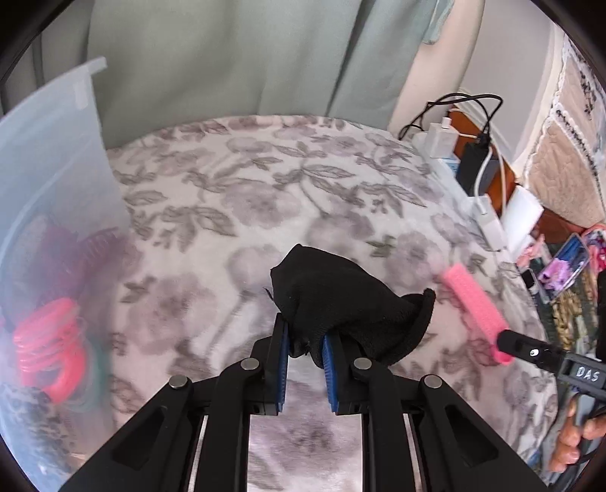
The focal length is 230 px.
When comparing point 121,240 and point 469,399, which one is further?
point 121,240

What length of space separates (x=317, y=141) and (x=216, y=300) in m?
0.25

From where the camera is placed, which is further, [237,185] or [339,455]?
[237,185]

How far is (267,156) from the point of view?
0.855 feet

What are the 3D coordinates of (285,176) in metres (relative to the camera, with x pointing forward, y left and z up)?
(0.241, 0.017, 0.091)

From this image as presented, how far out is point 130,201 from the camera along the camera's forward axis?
0.20 metres

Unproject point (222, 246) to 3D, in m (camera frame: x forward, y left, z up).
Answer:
(0.183, 0.065, 0.011)

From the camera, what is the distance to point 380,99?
1.007 feet

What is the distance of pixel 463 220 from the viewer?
24.6 centimetres

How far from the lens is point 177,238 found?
0.599 feet

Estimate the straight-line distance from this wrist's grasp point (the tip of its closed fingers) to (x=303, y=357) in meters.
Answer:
0.03

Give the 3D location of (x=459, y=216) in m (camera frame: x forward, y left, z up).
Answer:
(0.250, -0.207, 0.058)

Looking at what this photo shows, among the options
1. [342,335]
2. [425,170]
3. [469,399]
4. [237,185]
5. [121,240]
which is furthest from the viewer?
[425,170]

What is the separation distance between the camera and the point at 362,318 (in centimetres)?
10.4

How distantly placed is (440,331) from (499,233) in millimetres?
164

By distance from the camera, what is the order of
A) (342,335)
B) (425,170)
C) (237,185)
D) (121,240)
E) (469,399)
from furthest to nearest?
(425,170) → (237,185) → (121,240) → (469,399) → (342,335)

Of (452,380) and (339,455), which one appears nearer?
(339,455)

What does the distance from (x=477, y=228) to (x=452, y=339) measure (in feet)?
0.58

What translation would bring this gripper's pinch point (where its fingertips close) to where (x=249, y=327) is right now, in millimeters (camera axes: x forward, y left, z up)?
(20, 35, -10)

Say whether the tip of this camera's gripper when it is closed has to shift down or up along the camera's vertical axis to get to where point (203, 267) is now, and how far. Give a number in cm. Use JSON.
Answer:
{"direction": "up", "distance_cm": 3.0}

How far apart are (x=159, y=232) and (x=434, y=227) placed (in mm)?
282

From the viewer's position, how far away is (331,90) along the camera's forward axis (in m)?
0.28

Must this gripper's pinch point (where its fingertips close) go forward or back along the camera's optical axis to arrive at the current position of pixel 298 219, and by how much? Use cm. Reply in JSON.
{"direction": "forward", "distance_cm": 7.7}

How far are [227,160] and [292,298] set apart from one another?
0.710ft

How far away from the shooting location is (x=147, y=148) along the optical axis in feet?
0.85

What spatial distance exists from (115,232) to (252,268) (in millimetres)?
140

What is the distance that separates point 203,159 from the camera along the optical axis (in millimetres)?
249
